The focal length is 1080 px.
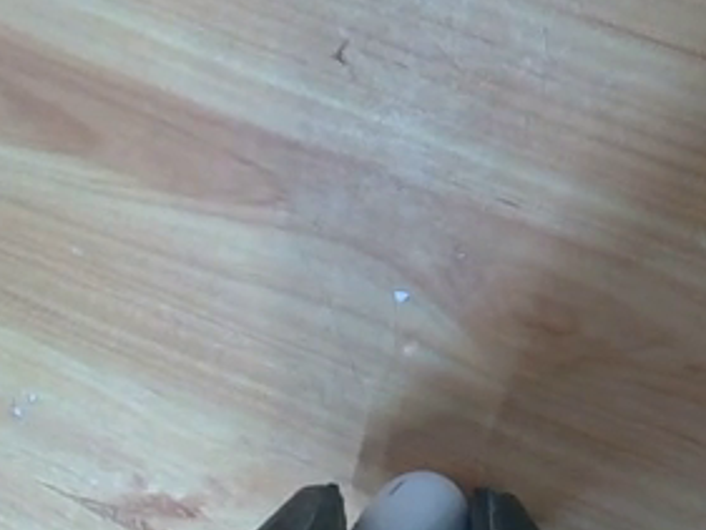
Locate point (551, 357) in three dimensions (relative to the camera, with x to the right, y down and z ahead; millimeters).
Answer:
(25, 12, 135)

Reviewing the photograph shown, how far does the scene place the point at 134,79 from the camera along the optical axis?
0.145m

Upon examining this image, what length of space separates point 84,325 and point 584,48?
85 millimetres

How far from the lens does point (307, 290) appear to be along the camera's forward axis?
0.479 ft

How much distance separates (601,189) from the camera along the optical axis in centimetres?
12.4

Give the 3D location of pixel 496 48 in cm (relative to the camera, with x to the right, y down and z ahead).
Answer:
(1.6, -2.4, 12.4)

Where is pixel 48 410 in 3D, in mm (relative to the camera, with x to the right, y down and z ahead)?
(-48, 23, 174)

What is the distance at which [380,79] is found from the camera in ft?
0.429

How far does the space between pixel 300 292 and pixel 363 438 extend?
0.023m

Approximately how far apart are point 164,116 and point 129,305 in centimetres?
3.0

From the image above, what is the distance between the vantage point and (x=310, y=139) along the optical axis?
137 mm

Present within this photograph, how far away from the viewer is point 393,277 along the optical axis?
0.460 ft

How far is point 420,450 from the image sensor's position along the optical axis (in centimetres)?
14.8

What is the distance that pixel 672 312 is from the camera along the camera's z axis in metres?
0.126

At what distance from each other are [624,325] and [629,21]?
0.036m

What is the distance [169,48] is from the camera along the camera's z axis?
14.1 cm

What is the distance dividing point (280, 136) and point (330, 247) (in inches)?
0.60

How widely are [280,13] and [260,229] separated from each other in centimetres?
2.8
